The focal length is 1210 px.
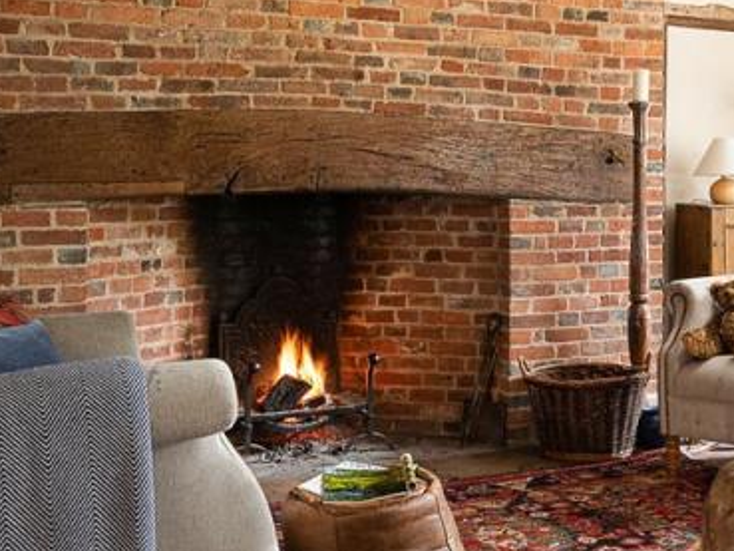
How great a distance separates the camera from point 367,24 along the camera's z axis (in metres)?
5.11

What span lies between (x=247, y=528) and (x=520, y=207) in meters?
2.66

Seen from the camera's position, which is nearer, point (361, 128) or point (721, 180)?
point (361, 128)

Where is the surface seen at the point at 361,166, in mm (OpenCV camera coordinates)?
(-18, -457, 5093)

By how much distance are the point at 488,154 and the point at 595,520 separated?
1818 millimetres

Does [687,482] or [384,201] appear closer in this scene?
[687,482]

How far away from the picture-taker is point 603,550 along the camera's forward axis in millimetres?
3796

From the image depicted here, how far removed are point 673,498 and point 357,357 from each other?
1908mm

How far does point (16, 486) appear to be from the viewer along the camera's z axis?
2818 mm

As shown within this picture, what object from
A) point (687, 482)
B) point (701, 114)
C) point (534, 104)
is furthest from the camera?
point (701, 114)

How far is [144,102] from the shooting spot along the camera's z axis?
4839mm

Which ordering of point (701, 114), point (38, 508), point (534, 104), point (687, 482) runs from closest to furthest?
1. point (38, 508)
2. point (687, 482)
3. point (534, 104)
4. point (701, 114)

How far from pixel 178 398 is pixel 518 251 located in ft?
8.92

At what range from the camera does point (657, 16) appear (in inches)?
219

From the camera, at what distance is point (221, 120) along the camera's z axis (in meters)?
4.90

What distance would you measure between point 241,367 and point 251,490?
2482 millimetres

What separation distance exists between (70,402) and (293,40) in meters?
2.50

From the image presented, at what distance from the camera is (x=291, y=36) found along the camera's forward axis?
16.4 feet

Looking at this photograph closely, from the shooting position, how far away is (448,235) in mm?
5618

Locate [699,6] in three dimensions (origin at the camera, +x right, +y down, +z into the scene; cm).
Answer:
(181, -147, 637)

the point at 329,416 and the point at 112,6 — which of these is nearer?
the point at 112,6

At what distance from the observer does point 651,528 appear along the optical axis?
3994 millimetres

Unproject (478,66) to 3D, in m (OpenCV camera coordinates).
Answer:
(0.49, -0.92, 5.29)
